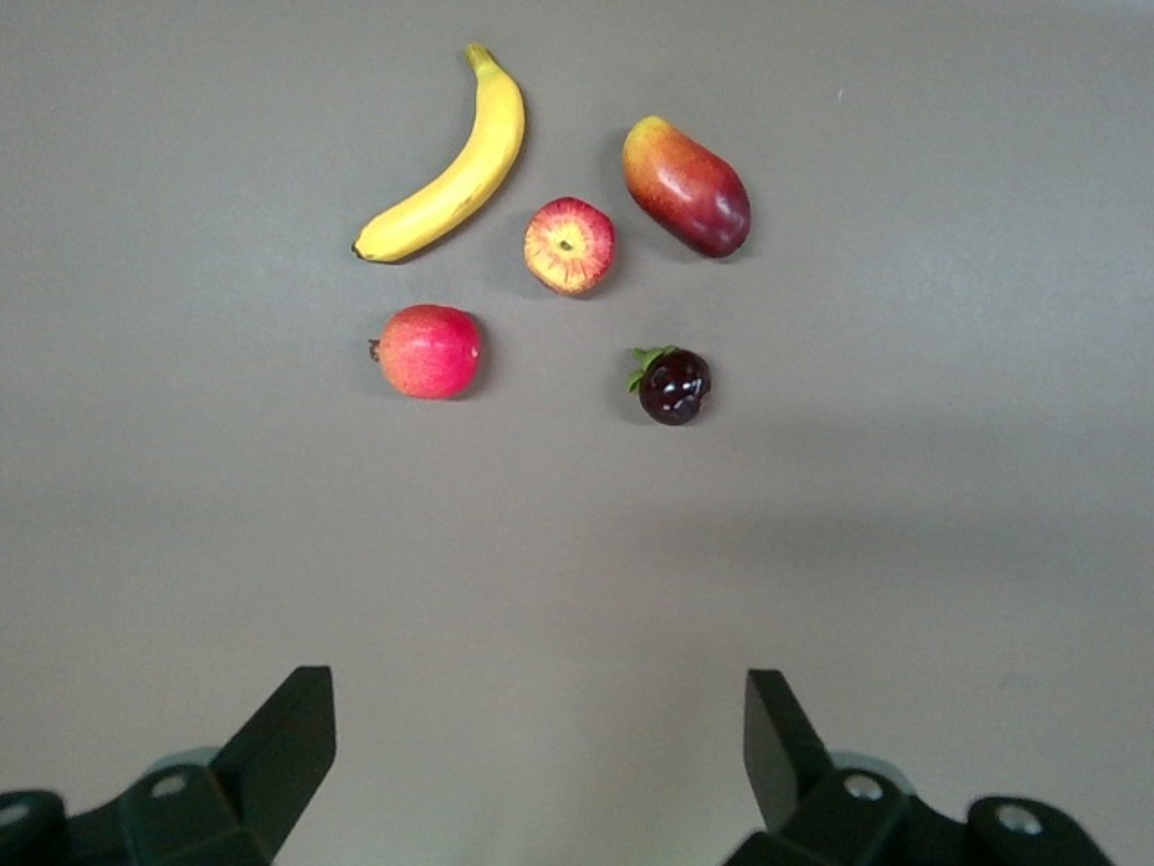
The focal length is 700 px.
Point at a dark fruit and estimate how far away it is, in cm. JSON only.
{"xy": [671, 383], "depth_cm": 54.4}
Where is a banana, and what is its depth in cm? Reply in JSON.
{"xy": [399, 233], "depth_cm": 55.0}
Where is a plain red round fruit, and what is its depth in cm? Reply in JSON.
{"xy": [426, 350], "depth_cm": 53.1}
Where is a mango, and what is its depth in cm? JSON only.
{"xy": [682, 184], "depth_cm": 51.6}
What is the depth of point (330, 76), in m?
0.565
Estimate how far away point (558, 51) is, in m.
0.558
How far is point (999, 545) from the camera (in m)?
0.606
